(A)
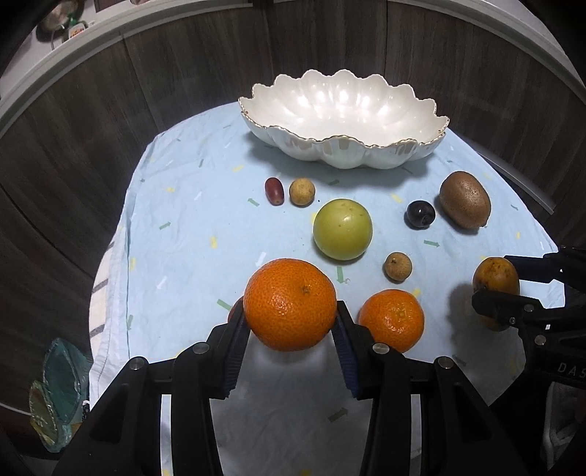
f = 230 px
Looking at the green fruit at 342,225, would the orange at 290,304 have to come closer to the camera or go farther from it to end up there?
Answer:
farther
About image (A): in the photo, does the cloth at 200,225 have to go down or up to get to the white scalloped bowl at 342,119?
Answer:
up
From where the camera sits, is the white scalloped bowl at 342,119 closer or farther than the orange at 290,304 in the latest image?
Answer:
farther
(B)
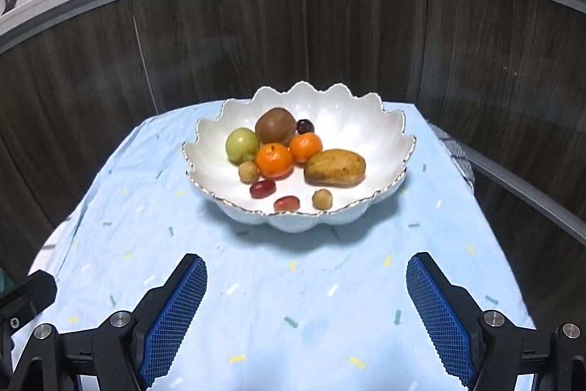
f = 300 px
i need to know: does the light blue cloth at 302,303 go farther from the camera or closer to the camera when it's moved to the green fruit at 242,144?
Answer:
farther
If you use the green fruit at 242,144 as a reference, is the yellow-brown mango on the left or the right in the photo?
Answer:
right
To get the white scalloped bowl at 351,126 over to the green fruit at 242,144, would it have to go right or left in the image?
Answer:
left
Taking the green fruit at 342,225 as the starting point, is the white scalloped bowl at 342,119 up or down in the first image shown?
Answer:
up
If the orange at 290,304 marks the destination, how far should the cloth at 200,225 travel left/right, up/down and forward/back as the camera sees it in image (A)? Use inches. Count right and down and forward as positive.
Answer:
[4, 2, -5]
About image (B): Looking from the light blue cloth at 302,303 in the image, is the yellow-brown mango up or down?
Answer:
up
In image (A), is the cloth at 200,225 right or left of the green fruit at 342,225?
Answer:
left
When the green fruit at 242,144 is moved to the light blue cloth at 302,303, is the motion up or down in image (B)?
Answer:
down
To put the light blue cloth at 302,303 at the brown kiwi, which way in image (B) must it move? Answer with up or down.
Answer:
up
